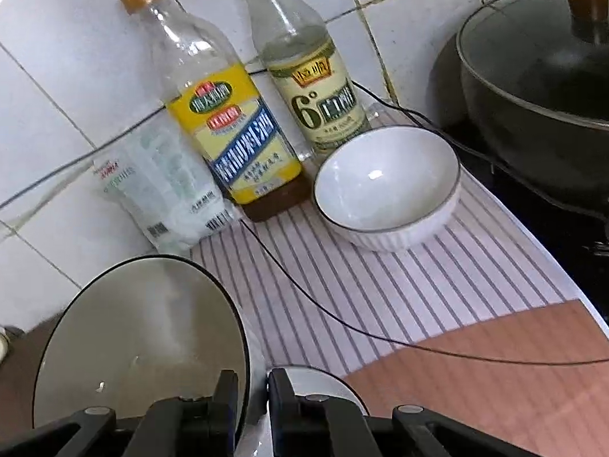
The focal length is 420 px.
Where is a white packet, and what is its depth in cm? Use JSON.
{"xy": [165, 192], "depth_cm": 41.1}
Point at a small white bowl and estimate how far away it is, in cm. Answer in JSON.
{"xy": [388, 186], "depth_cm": 34.8}
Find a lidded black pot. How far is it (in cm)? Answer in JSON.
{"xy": [588, 100], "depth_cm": 28.7}
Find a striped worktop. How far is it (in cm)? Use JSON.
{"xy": [376, 289], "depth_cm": 32.4}
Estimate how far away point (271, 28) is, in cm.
30.9
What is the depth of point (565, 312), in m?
0.230
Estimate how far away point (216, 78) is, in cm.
31.4
